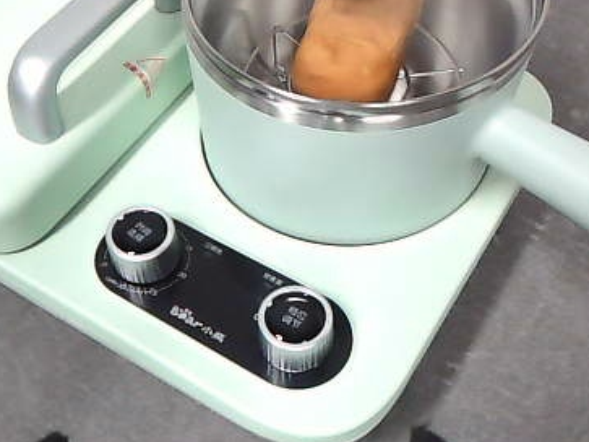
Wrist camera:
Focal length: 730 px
Taking depth into account, the orange-brown potato located at <352, 36> and the spot at pixel <86, 363> are 8.3 in apart.
The distance from the camera to the orange-brown potato located at <352, 36> is 12.9 in.
The z-distance from the camera to the spot at pixel <26, 93> is 13.2 in.
